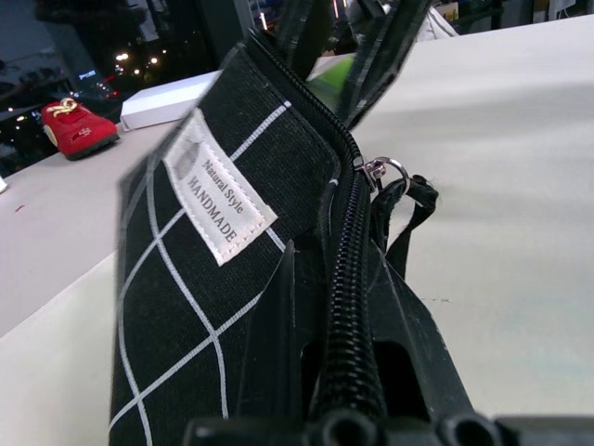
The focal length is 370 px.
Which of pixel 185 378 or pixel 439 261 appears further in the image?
pixel 439 261

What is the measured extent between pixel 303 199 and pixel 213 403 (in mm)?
71

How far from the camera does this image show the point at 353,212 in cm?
8.1

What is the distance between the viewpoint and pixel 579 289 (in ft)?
0.458

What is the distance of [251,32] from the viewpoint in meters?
0.132

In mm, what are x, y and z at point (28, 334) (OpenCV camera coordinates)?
(-154, 63, 203)

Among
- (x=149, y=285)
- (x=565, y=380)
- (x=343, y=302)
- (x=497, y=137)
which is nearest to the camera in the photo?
(x=343, y=302)

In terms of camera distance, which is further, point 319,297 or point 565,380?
point 565,380

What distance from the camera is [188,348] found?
127 mm

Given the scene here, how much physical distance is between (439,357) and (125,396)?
0.122m

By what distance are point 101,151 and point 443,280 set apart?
528 millimetres

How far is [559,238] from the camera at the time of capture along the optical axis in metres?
0.165

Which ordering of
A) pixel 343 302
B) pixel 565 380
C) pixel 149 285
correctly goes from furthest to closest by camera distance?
1. pixel 149 285
2. pixel 565 380
3. pixel 343 302

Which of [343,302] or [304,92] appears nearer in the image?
[343,302]

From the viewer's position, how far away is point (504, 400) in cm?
11.1

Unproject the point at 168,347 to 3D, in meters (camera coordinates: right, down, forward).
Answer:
(-0.048, 0.045, 0.132)

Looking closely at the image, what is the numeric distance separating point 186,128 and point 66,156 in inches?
18.94

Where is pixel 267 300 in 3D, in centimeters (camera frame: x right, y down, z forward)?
(-0.6, 1.5, 7.0)

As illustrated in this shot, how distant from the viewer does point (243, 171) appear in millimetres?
129

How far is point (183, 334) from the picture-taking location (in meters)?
0.129

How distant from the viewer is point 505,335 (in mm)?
131

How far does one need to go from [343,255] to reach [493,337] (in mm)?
93

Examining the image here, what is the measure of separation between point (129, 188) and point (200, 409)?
118mm
